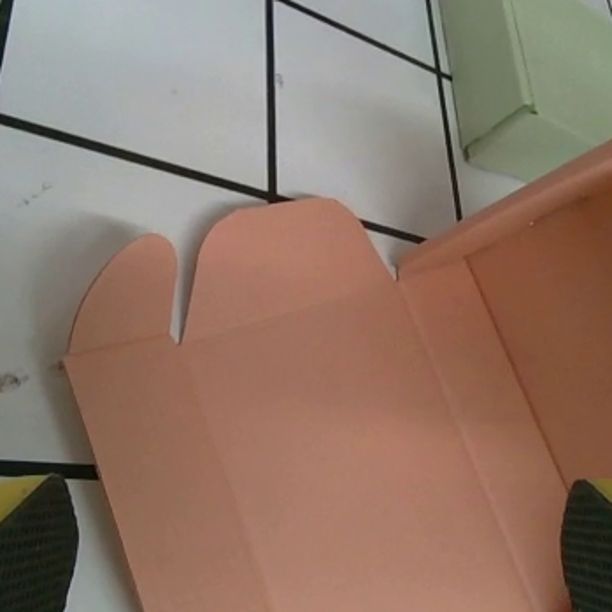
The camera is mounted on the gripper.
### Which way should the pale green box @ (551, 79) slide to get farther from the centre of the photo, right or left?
right

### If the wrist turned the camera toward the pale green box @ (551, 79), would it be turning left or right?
right

